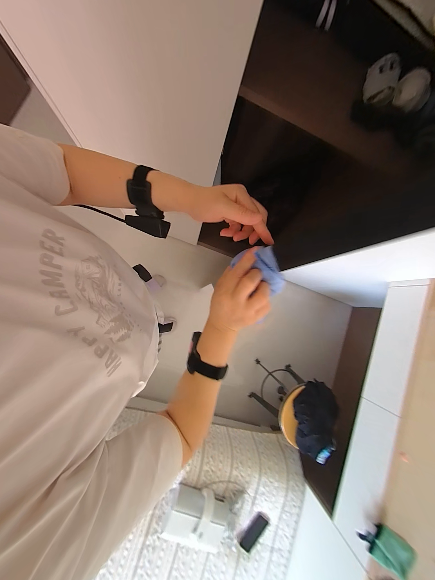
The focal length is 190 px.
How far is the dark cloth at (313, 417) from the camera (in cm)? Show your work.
Endpoints: (317, 380), (317, 462)
Actual span ≈ 37.6 cm
Span in the image = 462 - 380 = 82 px
Distance from the camera = focal length * actual span / span in the image = 190 * 37.6 / 82 = 87.1 cm
